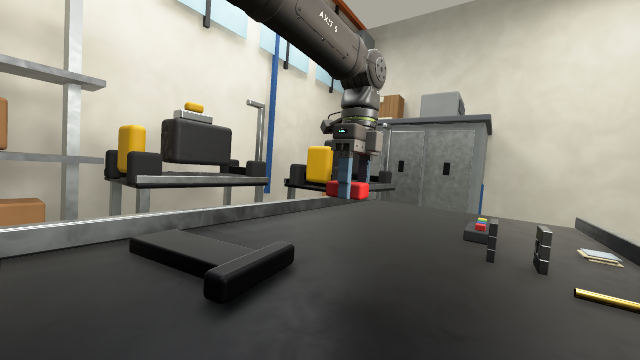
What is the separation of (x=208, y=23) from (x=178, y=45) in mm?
428

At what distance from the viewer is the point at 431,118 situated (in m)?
3.403

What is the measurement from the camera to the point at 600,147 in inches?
132.95

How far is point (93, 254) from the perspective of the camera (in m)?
0.451

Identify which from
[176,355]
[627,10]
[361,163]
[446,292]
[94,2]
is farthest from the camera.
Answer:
[627,10]

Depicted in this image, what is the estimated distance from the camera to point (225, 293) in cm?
31.9

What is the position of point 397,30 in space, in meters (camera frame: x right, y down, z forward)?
(1.522, -2.937, 4.943)

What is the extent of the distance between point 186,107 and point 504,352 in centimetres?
232.1

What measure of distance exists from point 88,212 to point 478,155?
409.6 centimetres

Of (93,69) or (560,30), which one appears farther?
(560,30)

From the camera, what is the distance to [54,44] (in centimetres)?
185.4

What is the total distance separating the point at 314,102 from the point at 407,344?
446.4cm

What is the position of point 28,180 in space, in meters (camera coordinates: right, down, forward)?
(-2.097, 0.004, 1.810)

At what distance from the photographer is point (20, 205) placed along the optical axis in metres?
1.413

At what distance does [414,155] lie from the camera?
357.9cm

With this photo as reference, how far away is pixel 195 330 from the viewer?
27.3cm

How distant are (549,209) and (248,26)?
4.899m

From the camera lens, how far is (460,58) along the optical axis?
4.321 meters

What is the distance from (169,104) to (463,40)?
15.195ft

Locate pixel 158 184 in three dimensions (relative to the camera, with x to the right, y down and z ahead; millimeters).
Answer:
(-1061, 30, 1654)

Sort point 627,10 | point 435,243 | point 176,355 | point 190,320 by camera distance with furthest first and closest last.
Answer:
point 627,10 > point 435,243 > point 190,320 > point 176,355

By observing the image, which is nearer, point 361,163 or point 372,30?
point 361,163

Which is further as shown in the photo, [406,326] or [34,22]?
[34,22]
